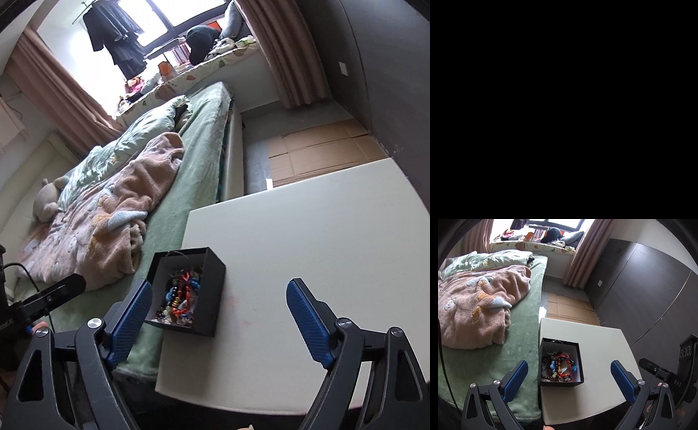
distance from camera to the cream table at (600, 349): 384 mm.
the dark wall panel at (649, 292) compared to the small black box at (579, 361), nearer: The small black box.
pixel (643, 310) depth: 677 mm.
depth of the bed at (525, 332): 310 mm.
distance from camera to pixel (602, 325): 1231 mm.
